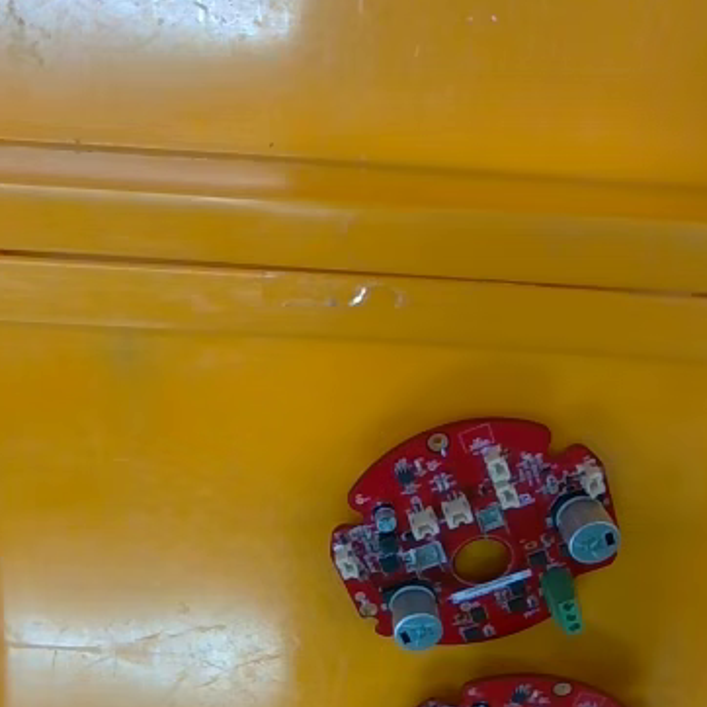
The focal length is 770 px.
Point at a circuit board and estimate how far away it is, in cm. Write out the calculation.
Pixel: (436, 495)
Opposite edges: (335, 561), (609, 500)
Apparent size = √((609 - 335)² + (561 - 500)²) = 281 px
Actual size ≈ 9.0 cm
Depth = focal length × actual size / apparent size = 770 × 9.0 / 281 = 24.7 cm
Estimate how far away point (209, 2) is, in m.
0.206
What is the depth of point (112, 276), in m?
0.169
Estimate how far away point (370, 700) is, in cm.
28.4
